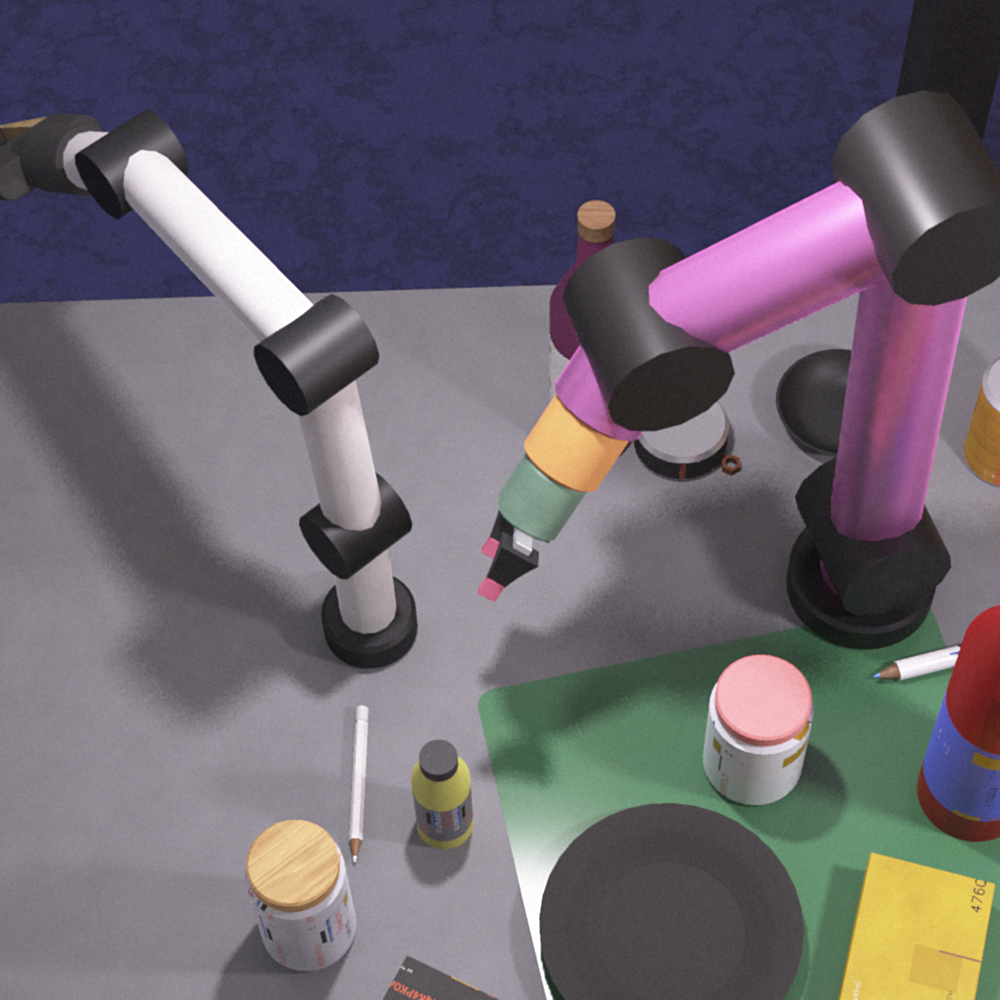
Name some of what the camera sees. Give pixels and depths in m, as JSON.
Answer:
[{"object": "plate", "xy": [670, 910], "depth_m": 1.685}, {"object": "nut", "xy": [731, 460], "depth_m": 1.920}]

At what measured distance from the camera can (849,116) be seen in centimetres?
319.1

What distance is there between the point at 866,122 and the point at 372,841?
709 millimetres

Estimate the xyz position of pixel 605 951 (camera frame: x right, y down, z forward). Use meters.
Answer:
(0.083, 0.354, 1.668)

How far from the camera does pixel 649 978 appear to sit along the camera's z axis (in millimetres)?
1655

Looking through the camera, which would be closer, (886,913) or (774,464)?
(886,913)

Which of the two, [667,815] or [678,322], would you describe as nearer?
[678,322]

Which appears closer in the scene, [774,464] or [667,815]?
[667,815]

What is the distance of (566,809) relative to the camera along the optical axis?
1.739 m

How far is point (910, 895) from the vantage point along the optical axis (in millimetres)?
1651

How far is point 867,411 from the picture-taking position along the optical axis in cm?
157.7

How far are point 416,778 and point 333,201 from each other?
5.309 feet

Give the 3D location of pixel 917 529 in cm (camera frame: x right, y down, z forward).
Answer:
(33.8, 2.4, 171.9)

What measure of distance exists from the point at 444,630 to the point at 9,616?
1.248 ft

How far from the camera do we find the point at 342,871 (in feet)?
5.224

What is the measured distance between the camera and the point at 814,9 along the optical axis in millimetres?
3316

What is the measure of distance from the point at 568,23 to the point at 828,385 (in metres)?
1.506

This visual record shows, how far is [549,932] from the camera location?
5.452 ft
